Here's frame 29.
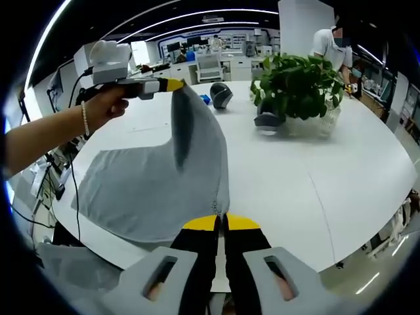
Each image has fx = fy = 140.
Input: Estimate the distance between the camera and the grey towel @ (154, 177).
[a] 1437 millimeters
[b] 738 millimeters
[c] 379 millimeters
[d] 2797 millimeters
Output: [c] 379 millimeters
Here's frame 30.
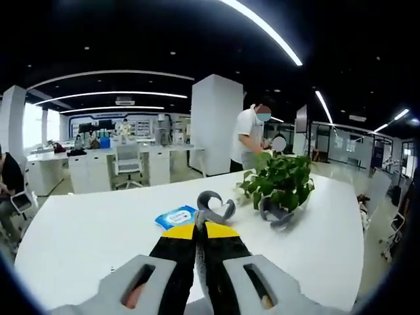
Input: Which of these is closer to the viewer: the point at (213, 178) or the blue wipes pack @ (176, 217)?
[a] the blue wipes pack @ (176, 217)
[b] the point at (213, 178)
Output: [a] the blue wipes pack @ (176, 217)
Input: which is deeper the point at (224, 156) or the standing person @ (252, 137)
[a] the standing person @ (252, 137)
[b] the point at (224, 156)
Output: [b] the point at (224, 156)
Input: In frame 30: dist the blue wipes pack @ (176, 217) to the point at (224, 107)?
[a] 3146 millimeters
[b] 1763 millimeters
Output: [a] 3146 millimeters
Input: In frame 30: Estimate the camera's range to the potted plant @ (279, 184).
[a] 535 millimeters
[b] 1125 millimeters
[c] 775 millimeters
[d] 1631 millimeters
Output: [a] 535 millimeters
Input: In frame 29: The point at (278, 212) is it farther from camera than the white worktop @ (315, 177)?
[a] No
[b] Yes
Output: [a] No
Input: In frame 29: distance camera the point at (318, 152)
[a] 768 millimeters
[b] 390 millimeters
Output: [b] 390 millimeters
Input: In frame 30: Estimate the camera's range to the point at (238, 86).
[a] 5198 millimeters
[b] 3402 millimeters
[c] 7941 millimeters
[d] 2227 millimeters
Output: [b] 3402 millimeters
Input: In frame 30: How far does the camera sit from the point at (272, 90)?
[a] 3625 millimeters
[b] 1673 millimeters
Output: [a] 3625 millimeters
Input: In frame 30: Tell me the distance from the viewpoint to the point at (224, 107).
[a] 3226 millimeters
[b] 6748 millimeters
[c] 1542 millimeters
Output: [a] 3226 millimeters
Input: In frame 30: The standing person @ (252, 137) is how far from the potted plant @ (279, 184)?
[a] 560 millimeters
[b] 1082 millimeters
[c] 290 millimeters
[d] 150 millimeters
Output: [b] 1082 millimeters
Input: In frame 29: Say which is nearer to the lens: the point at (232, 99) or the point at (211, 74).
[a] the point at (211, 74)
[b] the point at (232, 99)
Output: [b] the point at (232, 99)
